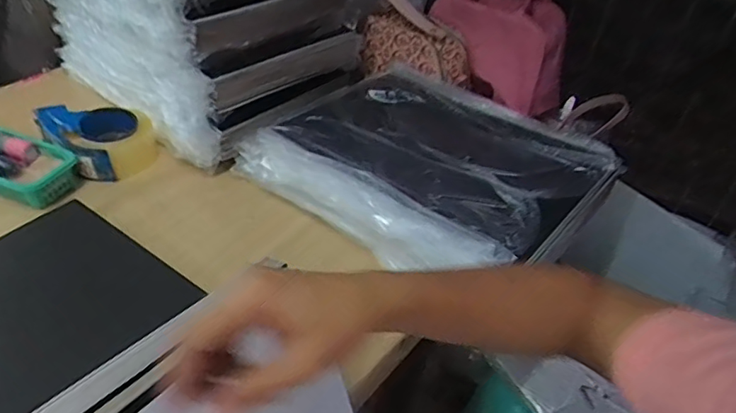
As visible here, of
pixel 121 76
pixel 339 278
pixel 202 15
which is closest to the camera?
pixel 339 278

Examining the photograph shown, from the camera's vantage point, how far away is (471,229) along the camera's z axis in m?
0.595

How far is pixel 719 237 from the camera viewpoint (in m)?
0.968

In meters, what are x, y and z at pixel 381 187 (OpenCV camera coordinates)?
(0.016, -0.022, 0.655)

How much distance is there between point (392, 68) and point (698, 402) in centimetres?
70.5

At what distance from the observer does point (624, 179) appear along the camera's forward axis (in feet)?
3.309

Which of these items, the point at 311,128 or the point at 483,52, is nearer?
the point at 311,128

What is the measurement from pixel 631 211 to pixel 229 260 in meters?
0.751

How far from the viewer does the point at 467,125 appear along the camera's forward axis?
2.570 feet

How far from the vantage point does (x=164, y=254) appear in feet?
2.286

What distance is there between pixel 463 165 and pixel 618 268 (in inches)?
20.14

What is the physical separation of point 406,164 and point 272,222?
0.645 feet

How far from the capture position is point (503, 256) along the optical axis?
0.567 meters

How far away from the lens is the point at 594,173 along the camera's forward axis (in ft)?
2.334

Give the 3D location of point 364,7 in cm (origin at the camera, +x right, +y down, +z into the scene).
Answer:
(-0.7, -34.6, 95.1)

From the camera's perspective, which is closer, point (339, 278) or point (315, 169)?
point (339, 278)

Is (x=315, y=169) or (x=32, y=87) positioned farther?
(x=32, y=87)

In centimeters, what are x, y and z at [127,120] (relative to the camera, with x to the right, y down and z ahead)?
(-36.6, -13.0, 83.1)

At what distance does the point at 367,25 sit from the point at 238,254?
473 mm

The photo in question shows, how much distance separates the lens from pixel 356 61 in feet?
3.049

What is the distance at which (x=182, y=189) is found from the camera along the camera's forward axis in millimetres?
791

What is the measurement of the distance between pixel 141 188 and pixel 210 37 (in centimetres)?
25.6

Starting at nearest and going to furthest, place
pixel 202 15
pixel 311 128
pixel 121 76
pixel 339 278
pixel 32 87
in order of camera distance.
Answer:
1. pixel 339 278
2. pixel 202 15
3. pixel 311 128
4. pixel 121 76
5. pixel 32 87
